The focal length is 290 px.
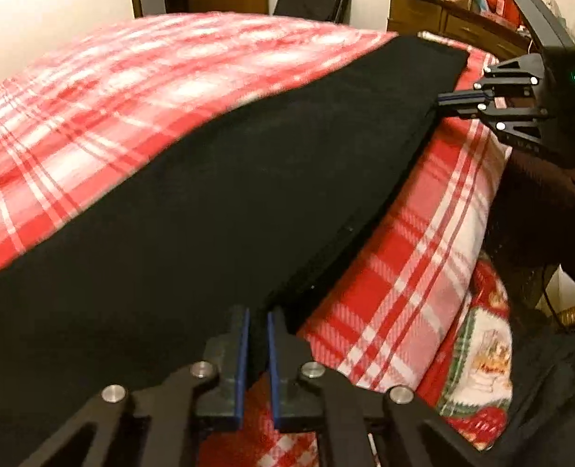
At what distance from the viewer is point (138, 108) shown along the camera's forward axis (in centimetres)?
27.7

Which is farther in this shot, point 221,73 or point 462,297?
point 221,73

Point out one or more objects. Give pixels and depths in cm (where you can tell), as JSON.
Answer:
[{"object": "wooden dresser", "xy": [443, 21]}, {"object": "patterned sheet", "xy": [481, 362], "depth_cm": 14.9}]

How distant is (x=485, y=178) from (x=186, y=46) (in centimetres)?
56.1

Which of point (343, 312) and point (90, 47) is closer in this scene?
point (343, 312)

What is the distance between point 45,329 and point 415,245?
22.9cm

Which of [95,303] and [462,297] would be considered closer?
[95,303]

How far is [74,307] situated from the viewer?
10.9cm

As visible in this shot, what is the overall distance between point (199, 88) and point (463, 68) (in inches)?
14.20

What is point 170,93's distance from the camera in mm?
295

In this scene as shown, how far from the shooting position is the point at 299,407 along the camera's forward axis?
0.209ft

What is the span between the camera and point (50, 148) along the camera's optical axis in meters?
0.235

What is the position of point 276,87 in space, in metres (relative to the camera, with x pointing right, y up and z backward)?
(-0.009, 0.166, -0.294)

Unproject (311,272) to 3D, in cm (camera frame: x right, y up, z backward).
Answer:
(1.2, -1.9, -13.8)

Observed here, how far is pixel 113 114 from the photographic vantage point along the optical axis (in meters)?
0.273

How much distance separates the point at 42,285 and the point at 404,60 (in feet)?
1.378

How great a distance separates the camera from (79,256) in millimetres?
127

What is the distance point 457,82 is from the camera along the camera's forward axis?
0.908 ft
